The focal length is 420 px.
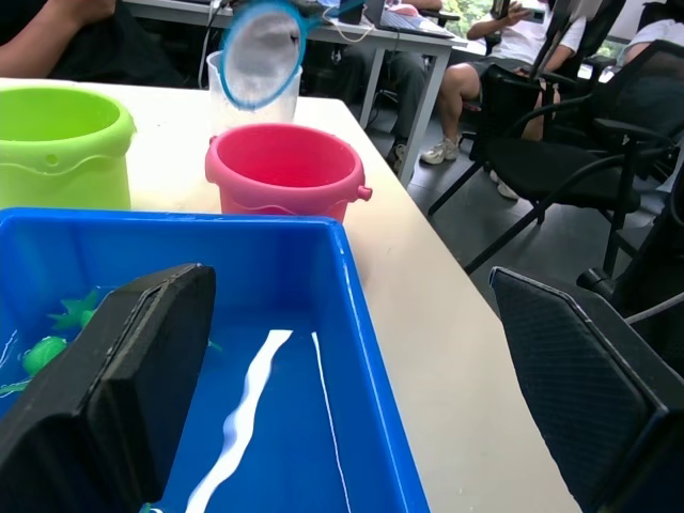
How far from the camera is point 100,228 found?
0.746 feet

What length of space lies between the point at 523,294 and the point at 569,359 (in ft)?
0.057

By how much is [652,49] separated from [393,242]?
60.84 inches

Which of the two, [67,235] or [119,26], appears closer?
[67,235]

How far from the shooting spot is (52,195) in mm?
266

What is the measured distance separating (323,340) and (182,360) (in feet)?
0.568

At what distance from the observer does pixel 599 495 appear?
6.3 centimetres

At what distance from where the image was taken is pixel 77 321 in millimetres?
245

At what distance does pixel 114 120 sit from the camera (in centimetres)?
31.1

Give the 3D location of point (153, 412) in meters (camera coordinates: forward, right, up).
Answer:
(0.062, -0.027, -0.023)

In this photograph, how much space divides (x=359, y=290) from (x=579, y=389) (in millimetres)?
148

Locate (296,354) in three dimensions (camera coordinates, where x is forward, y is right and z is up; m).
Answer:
(0.250, -0.026, -0.059)

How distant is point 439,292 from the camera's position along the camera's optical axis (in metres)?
0.342

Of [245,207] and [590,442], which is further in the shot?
[245,207]

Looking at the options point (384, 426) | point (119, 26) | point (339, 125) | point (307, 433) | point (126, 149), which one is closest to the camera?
point (384, 426)

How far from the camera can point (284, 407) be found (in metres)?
0.221

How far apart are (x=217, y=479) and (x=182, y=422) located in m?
0.137

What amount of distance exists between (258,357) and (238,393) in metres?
0.026

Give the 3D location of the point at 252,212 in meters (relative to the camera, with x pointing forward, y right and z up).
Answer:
(0.262, -0.054, 0.027)

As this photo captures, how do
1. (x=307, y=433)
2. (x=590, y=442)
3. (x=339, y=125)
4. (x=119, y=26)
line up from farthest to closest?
(x=119, y=26)
(x=339, y=125)
(x=307, y=433)
(x=590, y=442)

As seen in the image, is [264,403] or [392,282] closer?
[264,403]

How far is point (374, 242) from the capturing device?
0.386m

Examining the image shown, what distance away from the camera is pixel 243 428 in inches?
8.23
